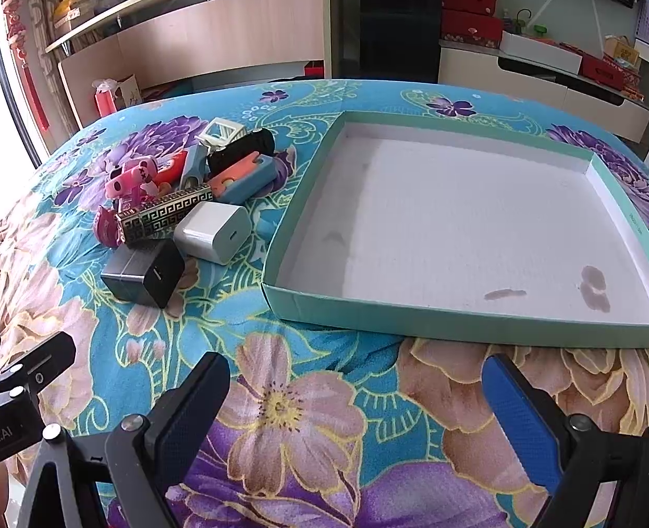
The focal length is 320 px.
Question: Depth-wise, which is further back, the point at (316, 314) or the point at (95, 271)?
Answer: The point at (95, 271) is further away.

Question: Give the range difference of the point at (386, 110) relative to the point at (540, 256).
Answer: It's 16.9 centimeters farther away.

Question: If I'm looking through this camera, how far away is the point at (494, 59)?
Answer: Close to 100.9 centimeters.

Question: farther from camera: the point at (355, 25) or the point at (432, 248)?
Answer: The farther one is the point at (355, 25).

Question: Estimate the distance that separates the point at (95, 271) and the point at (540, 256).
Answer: They're about 35.5 centimeters apart.

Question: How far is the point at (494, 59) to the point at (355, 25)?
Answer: The distance is about 67.2 centimeters.

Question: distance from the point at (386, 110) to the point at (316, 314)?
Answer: About 30.4 centimeters, straight-line.

